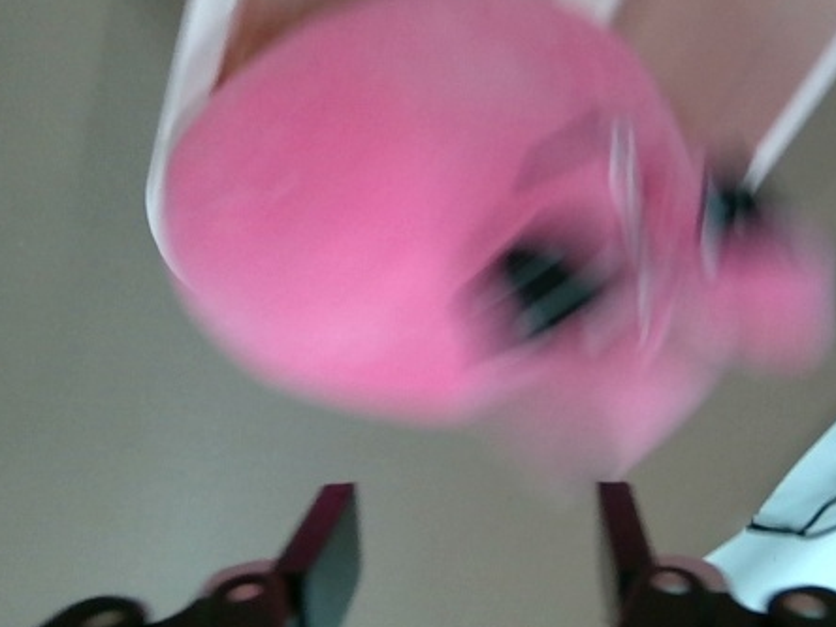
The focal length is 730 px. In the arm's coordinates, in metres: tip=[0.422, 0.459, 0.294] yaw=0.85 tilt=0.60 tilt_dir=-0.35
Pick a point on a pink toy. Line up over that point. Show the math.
Pink toy: pixel (434, 202)
Where the gripper would land: (411, 240)
Offset right in the picture ≈ 0.009 m
Offset up in the picture ≈ 0.011 m
Picture right, in the arm's axes = (cos(yaw), sin(yaw)) = (cos(0.85), sin(0.85)) = (0.660, 0.751)
Picture up, in the arm's axes = (-sin(yaw), cos(yaw)) = (-0.751, 0.660)
Move = offset right × picture right + offset up × picture up = 0.009 × (0.660, 0.751) + 0.011 × (-0.751, 0.660) = (-0.002, 0.014) m
New position = tip + move = (0.422, 0.459) + (-0.002, 0.014) = (0.420, 0.473) m
Length of the move = √((-0.002)² + 0.014²) = 0.014 m
Already lined up (within 0.02 m)? 0.014 < 0.02, so yes
